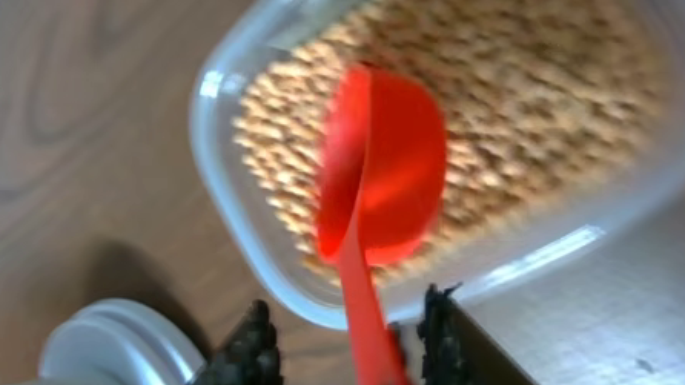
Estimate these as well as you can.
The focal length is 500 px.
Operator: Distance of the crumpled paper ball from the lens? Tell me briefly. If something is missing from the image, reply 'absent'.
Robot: absent
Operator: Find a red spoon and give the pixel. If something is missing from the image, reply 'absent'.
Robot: 386,157
